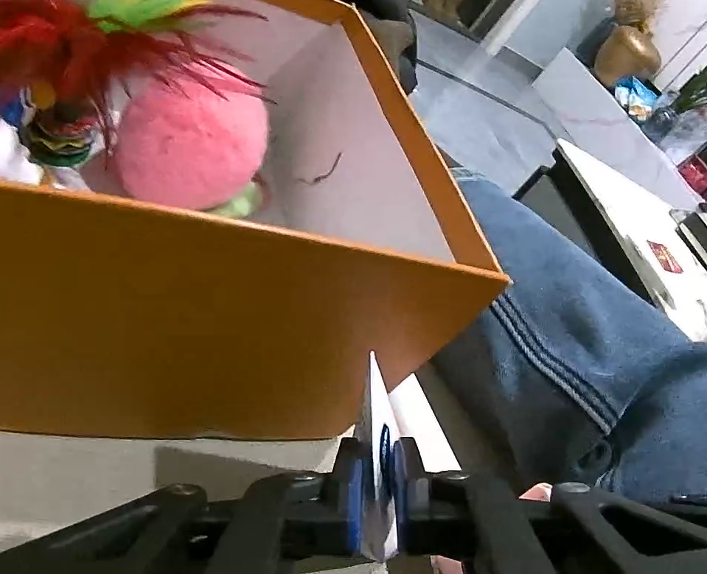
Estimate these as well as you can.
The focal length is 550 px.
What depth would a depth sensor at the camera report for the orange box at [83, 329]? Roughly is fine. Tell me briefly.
About 13 cm from the camera.
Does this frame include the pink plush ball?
Yes
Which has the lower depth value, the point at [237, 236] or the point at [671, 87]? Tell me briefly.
The point at [237, 236] is closer to the camera.
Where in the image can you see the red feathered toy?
[47, 43]
